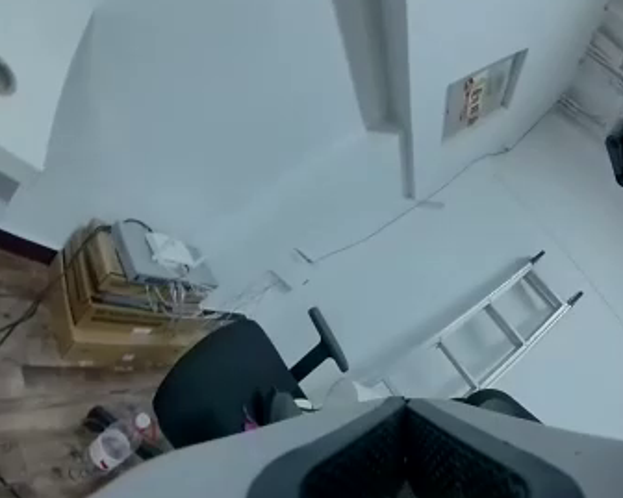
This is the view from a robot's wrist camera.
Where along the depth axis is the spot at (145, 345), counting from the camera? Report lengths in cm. 100.3 centimeters.
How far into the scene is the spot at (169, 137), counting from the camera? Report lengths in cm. 86.0 centimeters.
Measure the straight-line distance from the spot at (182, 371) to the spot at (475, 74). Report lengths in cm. 152.5 centimeters.
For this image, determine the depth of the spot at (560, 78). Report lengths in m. 1.269 meters.
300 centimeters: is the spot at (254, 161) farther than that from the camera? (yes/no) No.
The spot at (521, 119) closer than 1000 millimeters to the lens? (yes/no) No.
